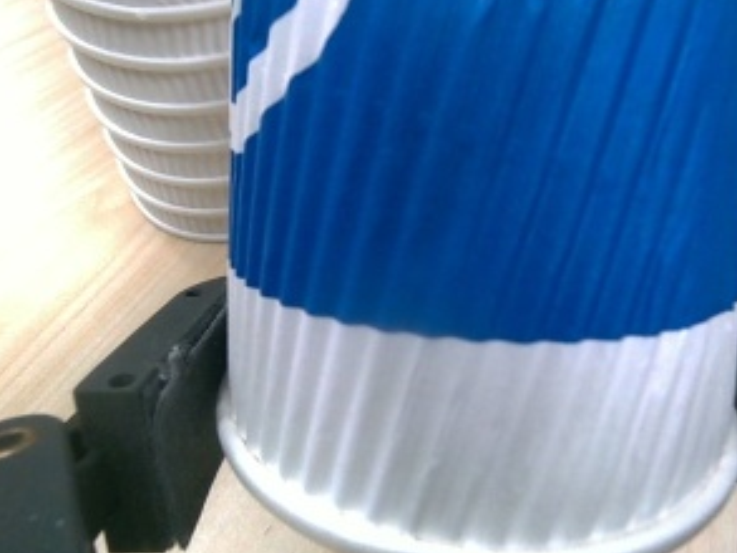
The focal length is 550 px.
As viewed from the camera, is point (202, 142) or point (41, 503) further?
point (202, 142)

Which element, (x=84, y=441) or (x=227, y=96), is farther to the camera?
(x=227, y=96)

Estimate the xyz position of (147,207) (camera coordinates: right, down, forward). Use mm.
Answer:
(-83, -26, 213)

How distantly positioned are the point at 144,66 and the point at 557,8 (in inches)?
5.50

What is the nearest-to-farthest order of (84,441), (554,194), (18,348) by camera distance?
1. (554,194)
2. (84,441)
3. (18,348)

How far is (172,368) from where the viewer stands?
7.2 centimetres

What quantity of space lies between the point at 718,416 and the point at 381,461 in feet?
0.129

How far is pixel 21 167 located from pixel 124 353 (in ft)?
0.670

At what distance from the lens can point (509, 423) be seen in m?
0.053

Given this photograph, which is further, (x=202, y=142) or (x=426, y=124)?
(x=202, y=142)

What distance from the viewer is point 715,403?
59mm

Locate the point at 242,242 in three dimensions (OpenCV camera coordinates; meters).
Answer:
(-0.014, -0.004, 0.064)

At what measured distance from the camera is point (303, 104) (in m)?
0.052

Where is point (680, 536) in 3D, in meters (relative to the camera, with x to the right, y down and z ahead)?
(0.035, 0.029, 0.059)

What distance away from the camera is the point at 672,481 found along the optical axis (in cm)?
5.8

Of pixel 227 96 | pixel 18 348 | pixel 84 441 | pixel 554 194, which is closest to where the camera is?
pixel 554 194

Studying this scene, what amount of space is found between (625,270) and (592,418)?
15 mm

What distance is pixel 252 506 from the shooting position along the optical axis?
0.160 meters

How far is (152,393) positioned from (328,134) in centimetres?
3.8

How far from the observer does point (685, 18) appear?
0.144 feet

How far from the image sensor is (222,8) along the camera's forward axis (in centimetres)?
14.4

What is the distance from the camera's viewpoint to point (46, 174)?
23.4 cm

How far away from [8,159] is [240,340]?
0.223 metres
